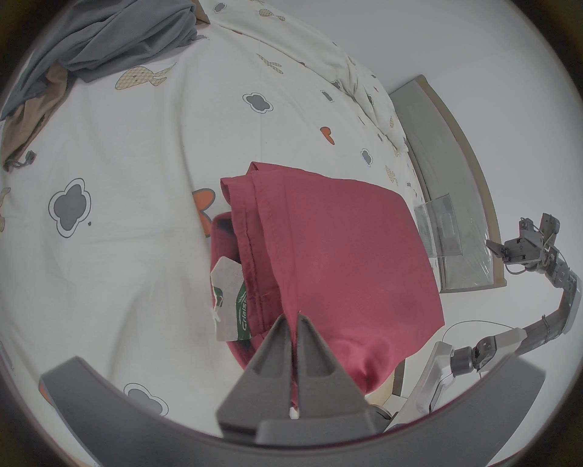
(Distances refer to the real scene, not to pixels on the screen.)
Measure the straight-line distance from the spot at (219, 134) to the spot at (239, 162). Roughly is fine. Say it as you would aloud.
four centimetres
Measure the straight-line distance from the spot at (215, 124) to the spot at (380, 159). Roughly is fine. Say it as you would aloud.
forty-five centimetres
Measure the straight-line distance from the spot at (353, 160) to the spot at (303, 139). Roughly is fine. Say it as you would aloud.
fourteen centimetres
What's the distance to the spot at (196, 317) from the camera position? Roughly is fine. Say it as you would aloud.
ten centimetres
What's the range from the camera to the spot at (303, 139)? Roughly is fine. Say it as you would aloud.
twenty-two centimetres
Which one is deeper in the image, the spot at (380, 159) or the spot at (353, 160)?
the spot at (380, 159)
